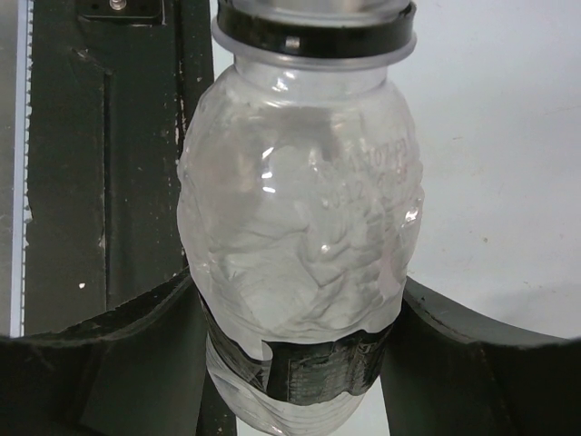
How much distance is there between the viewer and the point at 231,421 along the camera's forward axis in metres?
0.280

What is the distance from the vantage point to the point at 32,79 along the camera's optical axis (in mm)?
295

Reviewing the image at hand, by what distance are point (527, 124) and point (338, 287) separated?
1.311 feet

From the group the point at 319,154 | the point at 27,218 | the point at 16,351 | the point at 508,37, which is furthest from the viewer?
the point at 508,37

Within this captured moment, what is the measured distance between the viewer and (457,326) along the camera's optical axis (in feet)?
0.244

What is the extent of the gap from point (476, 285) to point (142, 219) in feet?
1.000

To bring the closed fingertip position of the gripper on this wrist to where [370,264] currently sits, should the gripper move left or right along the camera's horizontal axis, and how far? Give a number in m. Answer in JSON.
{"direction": "right", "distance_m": 0.017}

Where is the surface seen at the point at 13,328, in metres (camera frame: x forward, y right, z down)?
(0.263, -0.211, 0.081)

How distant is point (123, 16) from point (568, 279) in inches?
19.28

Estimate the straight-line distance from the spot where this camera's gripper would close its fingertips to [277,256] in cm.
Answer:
8.0

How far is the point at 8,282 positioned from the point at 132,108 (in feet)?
0.554

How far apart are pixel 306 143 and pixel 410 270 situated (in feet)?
0.935

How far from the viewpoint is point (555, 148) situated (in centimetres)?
37.3

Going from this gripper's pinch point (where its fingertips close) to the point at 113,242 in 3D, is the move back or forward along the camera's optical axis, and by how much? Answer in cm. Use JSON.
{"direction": "forward", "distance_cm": 13.5}

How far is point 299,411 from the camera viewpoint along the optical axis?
104 millimetres

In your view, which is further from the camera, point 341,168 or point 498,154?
point 498,154

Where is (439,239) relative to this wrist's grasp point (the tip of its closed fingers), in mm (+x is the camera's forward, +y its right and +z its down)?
(183, 138, 1)

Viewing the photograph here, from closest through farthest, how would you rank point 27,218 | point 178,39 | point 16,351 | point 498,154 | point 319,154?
point 16,351, point 319,154, point 27,218, point 178,39, point 498,154

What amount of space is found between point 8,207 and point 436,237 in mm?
364

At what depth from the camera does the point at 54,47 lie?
0.302 metres

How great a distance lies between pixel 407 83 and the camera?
357mm

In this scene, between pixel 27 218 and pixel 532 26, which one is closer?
pixel 27 218

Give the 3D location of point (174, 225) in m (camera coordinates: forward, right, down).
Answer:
(0.295, -0.100, 0.005)

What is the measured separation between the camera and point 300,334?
0.078 m

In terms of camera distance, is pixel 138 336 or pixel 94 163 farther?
pixel 94 163

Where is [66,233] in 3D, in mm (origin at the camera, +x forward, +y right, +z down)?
(278, -180, 11)

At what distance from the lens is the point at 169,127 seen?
0.309 meters
